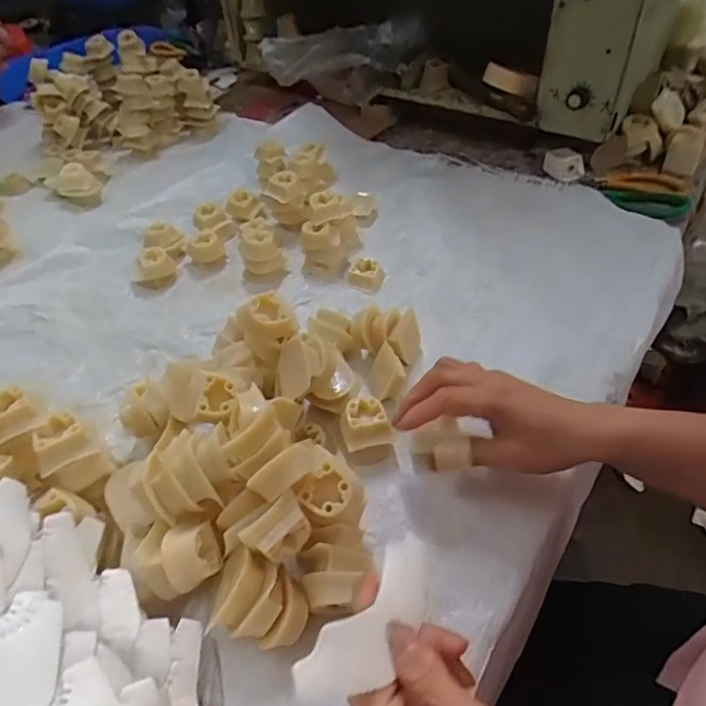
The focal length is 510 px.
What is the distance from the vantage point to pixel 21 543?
275mm

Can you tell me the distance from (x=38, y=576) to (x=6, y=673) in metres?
0.051

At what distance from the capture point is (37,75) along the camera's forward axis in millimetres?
826

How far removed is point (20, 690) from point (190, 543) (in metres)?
0.102

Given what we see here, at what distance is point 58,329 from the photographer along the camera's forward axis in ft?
1.744

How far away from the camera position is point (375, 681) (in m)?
0.231

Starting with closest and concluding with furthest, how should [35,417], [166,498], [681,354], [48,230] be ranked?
[166,498]
[35,417]
[48,230]
[681,354]

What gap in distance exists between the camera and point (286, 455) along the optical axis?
30.4 centimetres

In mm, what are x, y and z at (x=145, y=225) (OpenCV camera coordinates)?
(-253, -155, 624)

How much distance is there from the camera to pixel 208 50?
1188 millimetres

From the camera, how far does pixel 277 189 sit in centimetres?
60.8

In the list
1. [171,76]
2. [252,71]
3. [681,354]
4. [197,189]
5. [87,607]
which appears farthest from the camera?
[681,354]

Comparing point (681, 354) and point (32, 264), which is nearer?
point (32, 264)

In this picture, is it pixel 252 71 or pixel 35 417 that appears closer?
pixel 35 417

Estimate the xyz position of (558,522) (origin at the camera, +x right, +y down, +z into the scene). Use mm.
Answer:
(147, 122, 368)

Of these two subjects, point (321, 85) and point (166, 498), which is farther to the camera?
point (321, 85)

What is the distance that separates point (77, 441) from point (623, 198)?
2.185 ft

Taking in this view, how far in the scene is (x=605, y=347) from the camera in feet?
1.603

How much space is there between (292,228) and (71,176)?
333 mm

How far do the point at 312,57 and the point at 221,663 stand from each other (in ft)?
2.641

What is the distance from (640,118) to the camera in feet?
2.374

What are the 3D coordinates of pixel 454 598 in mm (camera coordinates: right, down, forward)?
(65, 158, 330)

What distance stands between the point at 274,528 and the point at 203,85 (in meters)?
0.762
